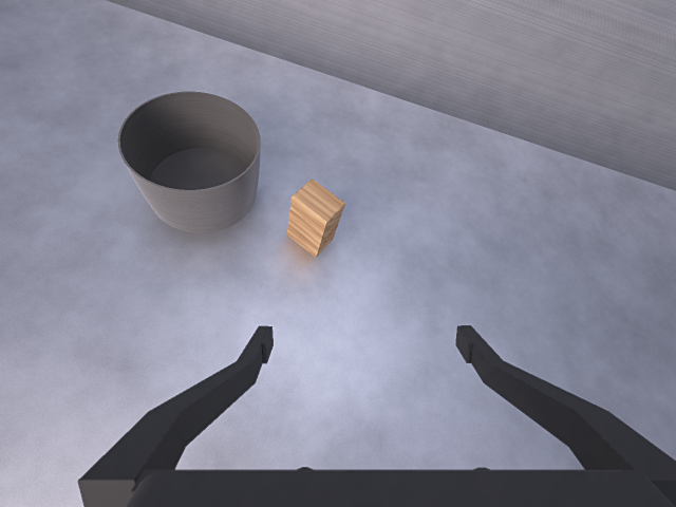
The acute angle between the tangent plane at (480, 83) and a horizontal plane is 90 deg.
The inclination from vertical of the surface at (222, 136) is 5 deg.
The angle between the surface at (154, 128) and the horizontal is 87 deg.
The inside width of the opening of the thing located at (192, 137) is 10.0 centimetres.
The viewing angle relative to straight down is 30 deg.
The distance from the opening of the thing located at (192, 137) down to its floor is 6.0 centimetres.
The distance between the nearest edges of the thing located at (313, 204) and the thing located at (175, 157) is 3.8 centimetres.
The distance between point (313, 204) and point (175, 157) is 15.7 centimetres.
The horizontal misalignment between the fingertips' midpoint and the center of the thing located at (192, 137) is 20.2 centimetres.
